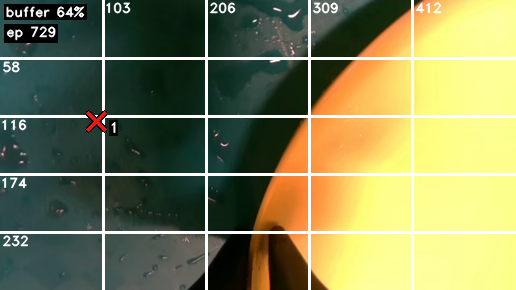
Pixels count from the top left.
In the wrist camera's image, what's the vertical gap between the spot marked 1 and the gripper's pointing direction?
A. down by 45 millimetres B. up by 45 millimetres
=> B. up by 45 millimetres
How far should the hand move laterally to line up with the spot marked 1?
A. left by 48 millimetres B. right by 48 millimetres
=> A. left by 48 millimetres
